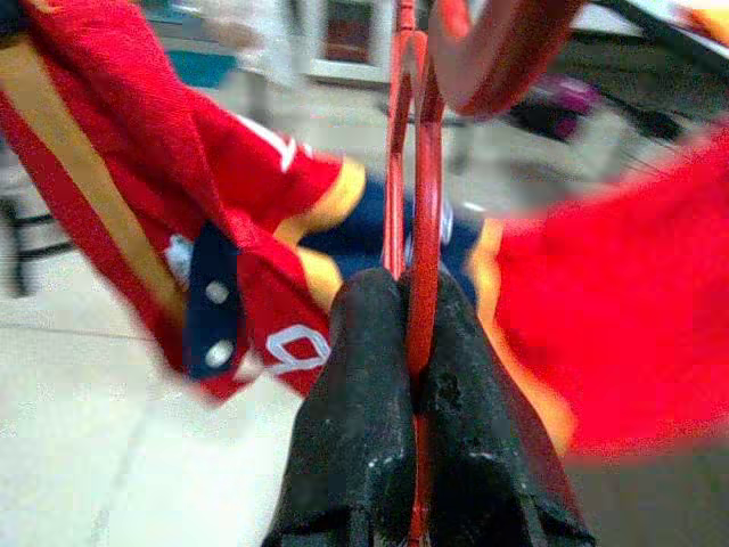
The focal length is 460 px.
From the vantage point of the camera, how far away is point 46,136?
0.232m

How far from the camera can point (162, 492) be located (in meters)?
0.765

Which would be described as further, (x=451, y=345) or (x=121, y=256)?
(x=121, y=256)

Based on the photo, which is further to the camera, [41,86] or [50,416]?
[50,416]

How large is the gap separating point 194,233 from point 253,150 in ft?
0.190

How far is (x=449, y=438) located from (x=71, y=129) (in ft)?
0.823

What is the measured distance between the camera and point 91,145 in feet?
0.772

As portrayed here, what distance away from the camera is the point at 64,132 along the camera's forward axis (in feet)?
0.760

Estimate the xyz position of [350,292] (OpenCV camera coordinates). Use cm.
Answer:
(-0.2, 0.4, 8.4)

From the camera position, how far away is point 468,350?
2.61 inches

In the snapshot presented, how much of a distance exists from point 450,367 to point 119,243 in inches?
10.12

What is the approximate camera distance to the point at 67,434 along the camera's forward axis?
0.820 metres

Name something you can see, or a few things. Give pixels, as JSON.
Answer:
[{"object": "red hanger", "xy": [427, 188]}]

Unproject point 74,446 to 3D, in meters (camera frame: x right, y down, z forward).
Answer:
(-0.510, 0.311, 0.809)

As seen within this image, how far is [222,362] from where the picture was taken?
0.915ft

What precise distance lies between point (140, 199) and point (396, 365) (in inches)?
9.06

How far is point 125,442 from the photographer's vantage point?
814 millimetres

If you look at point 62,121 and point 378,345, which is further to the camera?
point 62,121
